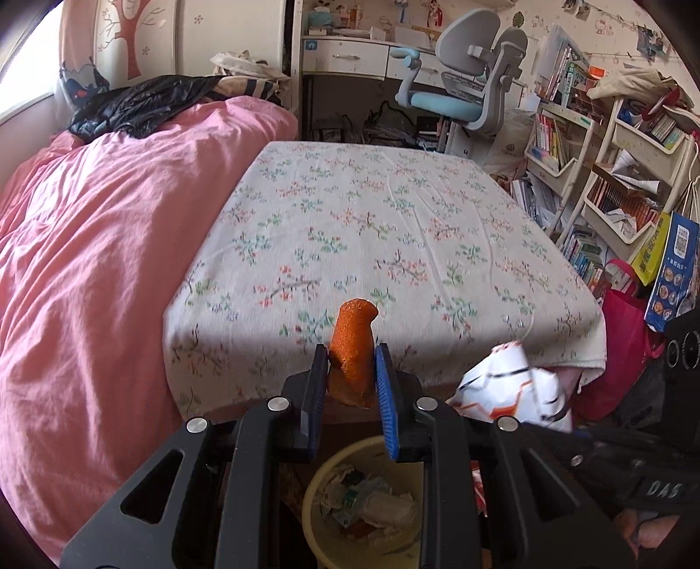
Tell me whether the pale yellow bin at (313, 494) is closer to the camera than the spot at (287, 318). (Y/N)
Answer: N.
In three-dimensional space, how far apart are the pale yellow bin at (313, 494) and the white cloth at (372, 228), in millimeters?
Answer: The distance is about 325 millimeters.
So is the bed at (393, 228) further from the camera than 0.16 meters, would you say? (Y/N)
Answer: Y.
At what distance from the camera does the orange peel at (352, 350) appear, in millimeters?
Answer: About 114 millimeters.
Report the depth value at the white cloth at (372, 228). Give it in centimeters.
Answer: Its depth is about 31.4 centimeters.
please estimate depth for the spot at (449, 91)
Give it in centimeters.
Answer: I'd estimate 73.3 centimeters.
